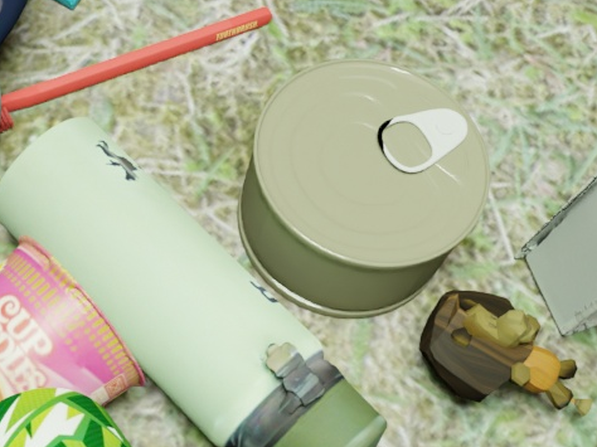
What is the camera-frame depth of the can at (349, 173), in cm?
64.3
